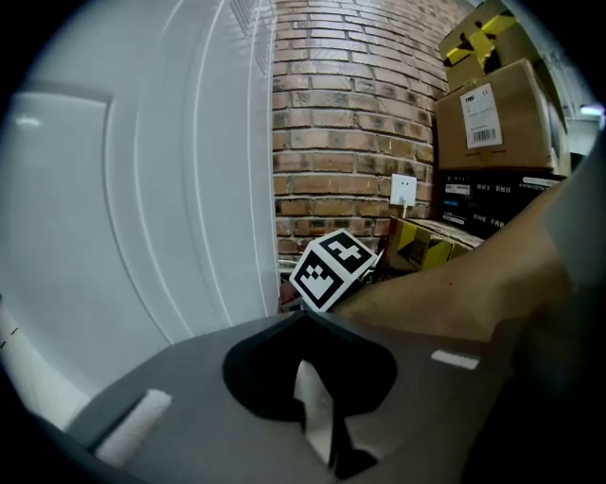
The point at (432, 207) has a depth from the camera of 360 mm.
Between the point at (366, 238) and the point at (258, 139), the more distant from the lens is the point at (366, 238).
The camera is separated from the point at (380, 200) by 373 mm.
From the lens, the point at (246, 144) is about 124 mm away.
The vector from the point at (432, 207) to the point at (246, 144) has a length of 533 mm.
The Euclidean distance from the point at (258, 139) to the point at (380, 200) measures 355 mm.
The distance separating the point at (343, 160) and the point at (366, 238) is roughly 238 mm.
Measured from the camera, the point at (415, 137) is 299 mm away.
